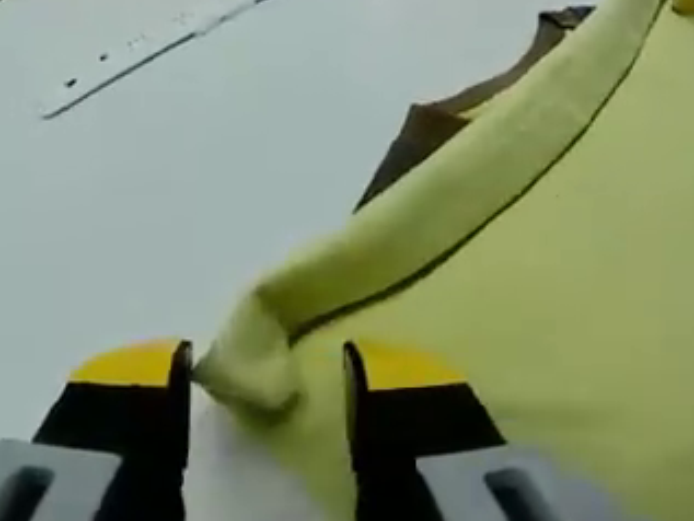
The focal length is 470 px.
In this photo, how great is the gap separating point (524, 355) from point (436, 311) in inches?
1.26

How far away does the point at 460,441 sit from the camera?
3.16 inches

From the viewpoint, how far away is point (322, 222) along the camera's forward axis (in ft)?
0.575

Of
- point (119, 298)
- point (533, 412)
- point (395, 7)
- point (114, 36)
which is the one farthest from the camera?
point (114, 36)

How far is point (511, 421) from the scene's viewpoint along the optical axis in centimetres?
12.1

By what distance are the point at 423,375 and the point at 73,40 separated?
414 millimetres

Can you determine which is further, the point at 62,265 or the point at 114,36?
the point at 114,36

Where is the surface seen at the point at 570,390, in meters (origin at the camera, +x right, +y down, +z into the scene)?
(0.066, 0.041, 0.122)

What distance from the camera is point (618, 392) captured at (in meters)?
0.118

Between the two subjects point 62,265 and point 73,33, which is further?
point 73,33

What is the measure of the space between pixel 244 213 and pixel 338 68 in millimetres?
104

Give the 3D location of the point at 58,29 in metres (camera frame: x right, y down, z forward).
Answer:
(-0.295, -0.227, 0.362)

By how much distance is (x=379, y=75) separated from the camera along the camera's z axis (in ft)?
0.732

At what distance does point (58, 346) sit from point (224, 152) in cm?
11.7

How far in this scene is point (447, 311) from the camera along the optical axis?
145 millimetres

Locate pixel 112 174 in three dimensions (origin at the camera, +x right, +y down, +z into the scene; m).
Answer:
(-0.118, -0.041, 0.211)

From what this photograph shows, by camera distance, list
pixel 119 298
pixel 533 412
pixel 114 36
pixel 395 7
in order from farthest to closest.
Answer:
1. pixel 114 36
2. pixel 395 7
3. pixel 119 298
4. pixel 533 412

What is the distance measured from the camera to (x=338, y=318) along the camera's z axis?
0.152m

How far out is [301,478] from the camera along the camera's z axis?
123mm

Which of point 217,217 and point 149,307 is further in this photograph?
point 217,217

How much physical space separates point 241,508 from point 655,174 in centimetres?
18.5

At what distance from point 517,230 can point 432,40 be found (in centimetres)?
13.6

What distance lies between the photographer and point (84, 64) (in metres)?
0.293
